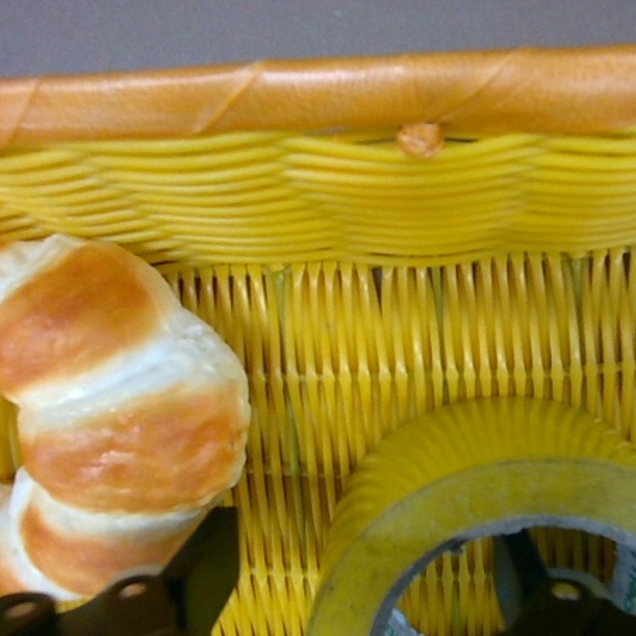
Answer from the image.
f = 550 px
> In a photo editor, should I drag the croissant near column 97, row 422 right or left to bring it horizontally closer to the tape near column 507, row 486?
Right.
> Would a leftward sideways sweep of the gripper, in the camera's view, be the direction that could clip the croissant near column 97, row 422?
Yes.
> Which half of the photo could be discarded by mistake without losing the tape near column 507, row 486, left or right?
Left.
